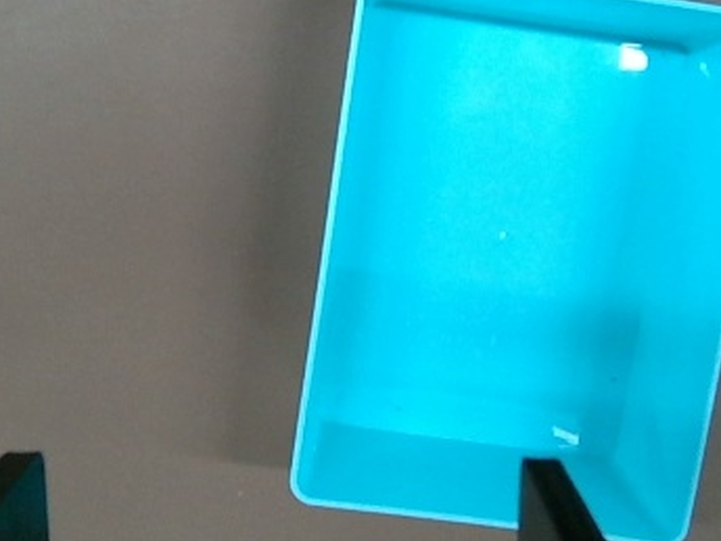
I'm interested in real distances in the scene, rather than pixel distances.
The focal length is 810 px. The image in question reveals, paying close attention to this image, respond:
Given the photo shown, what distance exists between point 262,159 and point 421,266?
133mm

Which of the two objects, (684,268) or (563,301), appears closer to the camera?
(684,268)

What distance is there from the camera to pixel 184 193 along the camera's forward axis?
55.5 centimetres

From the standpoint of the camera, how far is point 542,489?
0.14 meters

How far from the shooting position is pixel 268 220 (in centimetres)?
56.1

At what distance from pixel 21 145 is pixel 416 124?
10.72 inches

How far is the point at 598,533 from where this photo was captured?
127mm

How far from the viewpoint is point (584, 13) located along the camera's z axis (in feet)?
1.61

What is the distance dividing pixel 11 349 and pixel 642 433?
445mm

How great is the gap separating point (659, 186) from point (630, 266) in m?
0.06

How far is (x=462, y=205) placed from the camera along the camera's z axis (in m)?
0.56

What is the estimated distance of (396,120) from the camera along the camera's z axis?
1.797ft

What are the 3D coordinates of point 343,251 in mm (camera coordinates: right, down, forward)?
(-12, -14, 564)

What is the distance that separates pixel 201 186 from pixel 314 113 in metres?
0.09

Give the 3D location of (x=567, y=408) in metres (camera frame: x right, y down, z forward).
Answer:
(0.147, 0.097, 0.591)

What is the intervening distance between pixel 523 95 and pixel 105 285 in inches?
12.54

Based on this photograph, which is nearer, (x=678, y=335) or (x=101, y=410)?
(x=678, y=335)

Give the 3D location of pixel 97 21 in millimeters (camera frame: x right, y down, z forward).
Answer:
(-179, -169, 530)

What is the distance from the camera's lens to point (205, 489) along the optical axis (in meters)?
0.60

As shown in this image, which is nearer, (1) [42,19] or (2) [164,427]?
(1) [42,19]

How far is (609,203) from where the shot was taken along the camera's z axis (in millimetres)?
563
